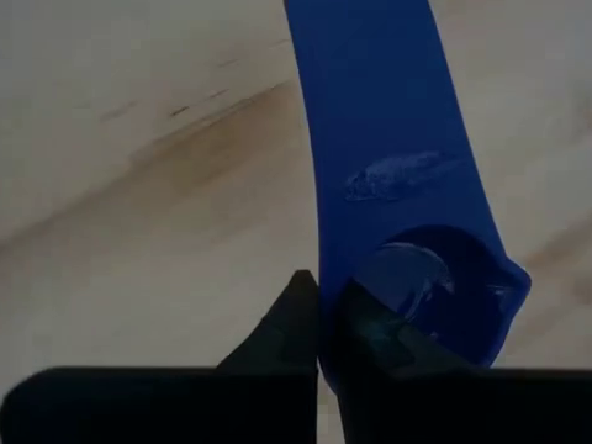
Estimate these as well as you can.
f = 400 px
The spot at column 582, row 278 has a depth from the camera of 9in.
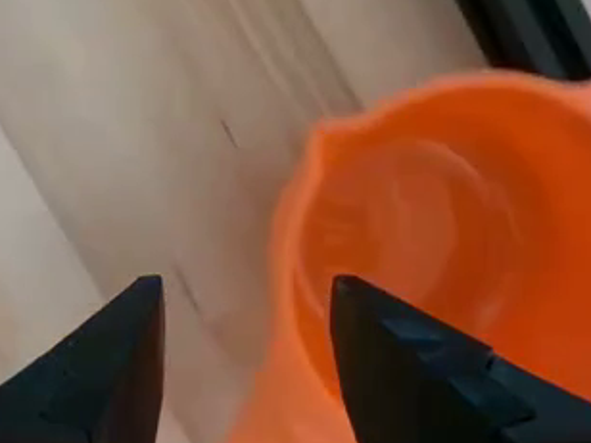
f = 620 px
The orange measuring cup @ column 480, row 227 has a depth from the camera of 7in.
